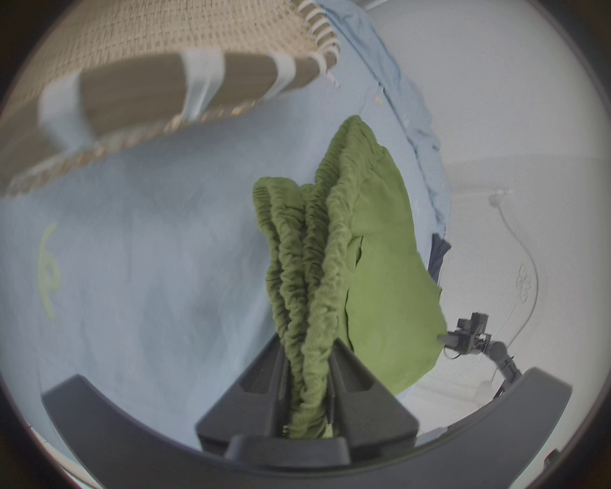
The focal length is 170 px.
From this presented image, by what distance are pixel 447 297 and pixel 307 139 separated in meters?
1.150

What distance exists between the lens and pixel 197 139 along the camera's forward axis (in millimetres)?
82

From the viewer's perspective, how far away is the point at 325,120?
0.160 m

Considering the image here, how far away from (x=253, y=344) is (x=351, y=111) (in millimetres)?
308

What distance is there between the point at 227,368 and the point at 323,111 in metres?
0.263

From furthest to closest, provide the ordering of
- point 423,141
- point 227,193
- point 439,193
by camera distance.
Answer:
point 439,193 → point 423,141 → point 227,193

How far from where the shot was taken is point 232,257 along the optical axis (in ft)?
0.331

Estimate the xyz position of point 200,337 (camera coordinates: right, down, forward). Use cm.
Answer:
(-6.6, 5.9, 8.5)

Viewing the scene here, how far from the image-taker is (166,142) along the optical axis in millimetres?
70

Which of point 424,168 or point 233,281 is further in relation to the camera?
point 424,168

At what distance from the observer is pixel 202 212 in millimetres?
88

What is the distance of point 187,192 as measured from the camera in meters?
0.082

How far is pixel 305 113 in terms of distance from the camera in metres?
0.141

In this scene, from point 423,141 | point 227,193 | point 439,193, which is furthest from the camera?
point 439,193

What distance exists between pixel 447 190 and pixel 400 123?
519 millimetres

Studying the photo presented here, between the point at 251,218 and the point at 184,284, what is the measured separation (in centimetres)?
6.0

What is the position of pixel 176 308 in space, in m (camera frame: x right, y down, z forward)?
(-0.076, 0.037, 0.077)

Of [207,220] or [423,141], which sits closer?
[207,220]

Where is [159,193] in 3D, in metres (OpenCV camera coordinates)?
(-0.082, -0.029, 0.072)

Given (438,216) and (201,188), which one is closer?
(201,188)

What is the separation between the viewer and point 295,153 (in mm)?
132

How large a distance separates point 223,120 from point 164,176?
58 mm

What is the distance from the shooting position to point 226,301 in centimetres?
9.7
